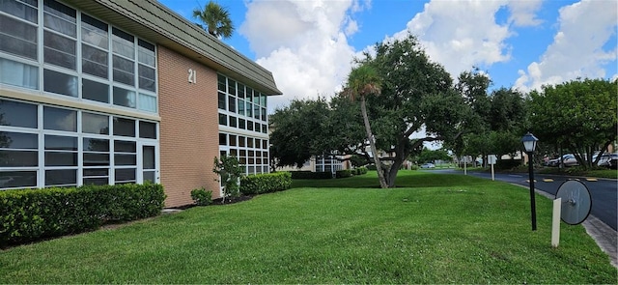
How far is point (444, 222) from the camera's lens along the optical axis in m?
8.24

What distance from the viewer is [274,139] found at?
2650 cm

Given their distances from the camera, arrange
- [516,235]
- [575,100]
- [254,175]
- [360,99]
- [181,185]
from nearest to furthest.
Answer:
1. [516,235]
2. [181,185]
3. [254,175]
4. [360,99]
5. [575,100]

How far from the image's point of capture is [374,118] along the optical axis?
23.7 m

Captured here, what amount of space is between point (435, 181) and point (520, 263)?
23708 mm

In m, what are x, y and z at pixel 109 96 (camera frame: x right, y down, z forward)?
(-5.15, -1.20, 9.80)

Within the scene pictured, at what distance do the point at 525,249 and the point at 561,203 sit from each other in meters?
1.09

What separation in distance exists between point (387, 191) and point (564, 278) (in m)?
10.6

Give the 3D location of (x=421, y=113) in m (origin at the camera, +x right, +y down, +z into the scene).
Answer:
(6.38, -1.64, 21.53)

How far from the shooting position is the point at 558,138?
27703 millimetres

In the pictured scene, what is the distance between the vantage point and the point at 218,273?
471 centimetres

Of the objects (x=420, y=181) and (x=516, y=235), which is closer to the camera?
(x=516, y=235)

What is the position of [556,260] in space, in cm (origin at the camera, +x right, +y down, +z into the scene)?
(360, 171, 552)

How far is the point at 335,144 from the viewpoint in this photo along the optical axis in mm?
22391

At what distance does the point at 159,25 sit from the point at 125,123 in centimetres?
304

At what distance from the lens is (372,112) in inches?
939

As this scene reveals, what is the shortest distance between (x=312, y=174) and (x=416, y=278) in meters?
33.4

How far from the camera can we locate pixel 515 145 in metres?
41.2

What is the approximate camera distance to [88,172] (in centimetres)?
911

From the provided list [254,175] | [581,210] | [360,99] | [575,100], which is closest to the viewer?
[581,210]

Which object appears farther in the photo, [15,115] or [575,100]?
[575,100]

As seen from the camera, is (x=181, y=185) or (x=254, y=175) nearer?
(x=181, y=185)

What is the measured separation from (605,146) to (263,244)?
106 ft
